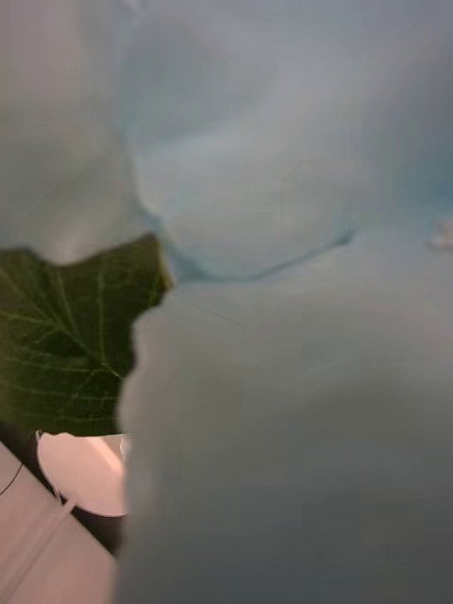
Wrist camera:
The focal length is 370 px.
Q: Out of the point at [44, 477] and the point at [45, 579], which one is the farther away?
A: point at [44, 477]
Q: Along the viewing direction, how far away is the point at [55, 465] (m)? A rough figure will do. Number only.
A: 1.7
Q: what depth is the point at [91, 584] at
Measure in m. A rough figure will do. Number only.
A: 1.6
